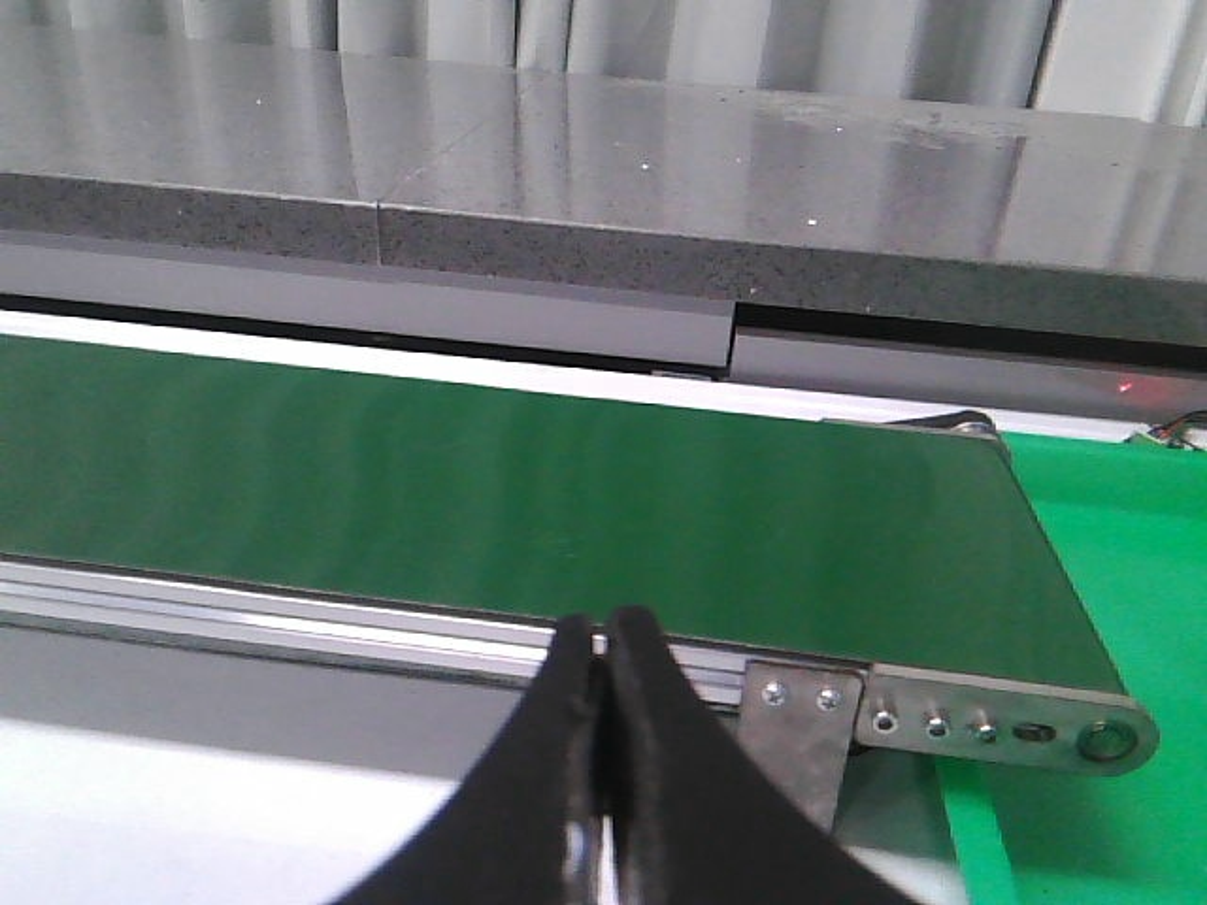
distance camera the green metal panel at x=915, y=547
32.1 centimeters
